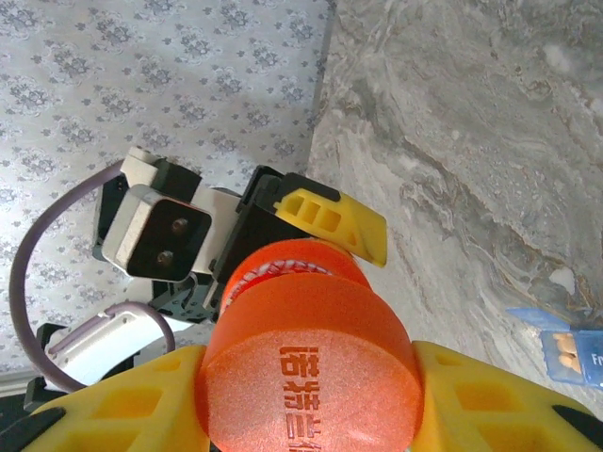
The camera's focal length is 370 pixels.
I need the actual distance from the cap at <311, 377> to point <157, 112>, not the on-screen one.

70.5 cm.

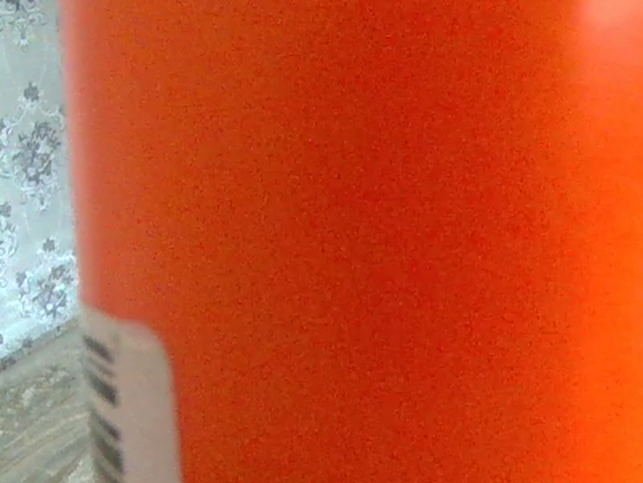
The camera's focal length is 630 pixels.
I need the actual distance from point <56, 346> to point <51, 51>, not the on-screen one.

24.2 cm.

